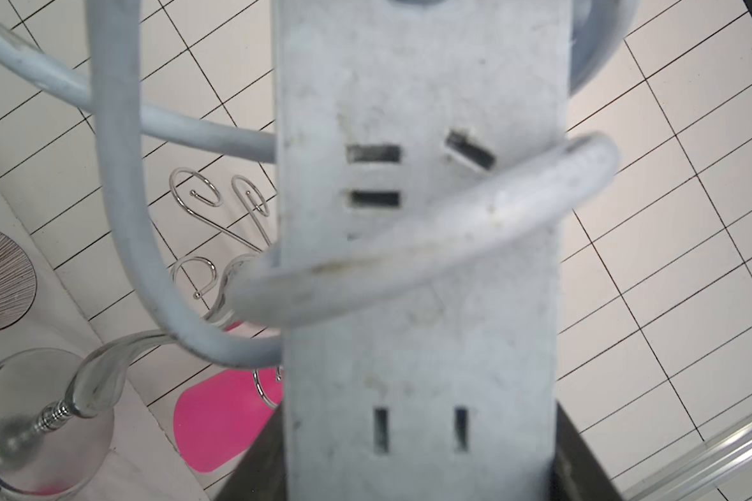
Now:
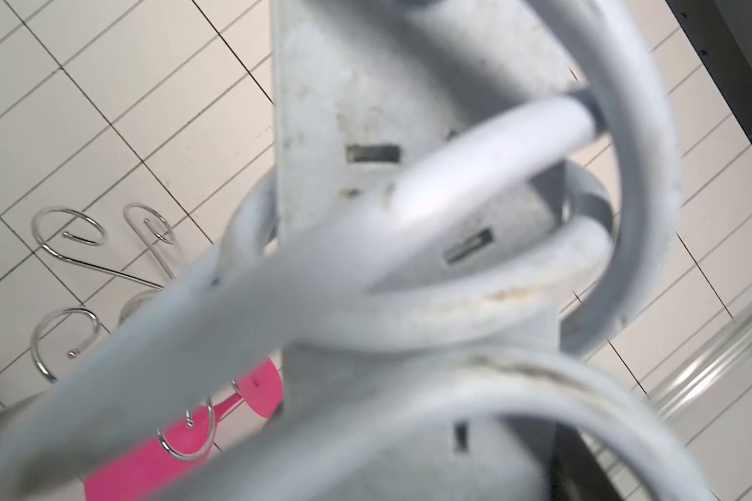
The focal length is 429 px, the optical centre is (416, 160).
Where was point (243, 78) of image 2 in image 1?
hidden
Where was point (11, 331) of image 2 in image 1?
[116, 276]
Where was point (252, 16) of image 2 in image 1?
hidden
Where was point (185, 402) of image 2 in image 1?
moved
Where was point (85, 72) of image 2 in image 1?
[208, 55]
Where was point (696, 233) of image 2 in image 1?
out of view
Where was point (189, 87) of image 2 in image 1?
hidden
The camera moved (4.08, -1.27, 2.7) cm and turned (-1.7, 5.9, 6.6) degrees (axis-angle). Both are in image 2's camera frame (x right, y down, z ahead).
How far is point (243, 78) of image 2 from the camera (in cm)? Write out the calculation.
In image 1: hidden, so can't triangulate
Depth ≈ 50.3 cm
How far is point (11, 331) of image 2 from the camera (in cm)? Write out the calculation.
In image 1: (116, 276)
Lens distortion: small, but non-square pixels can throw off triangulation
Depth ≈ 50.0 cm
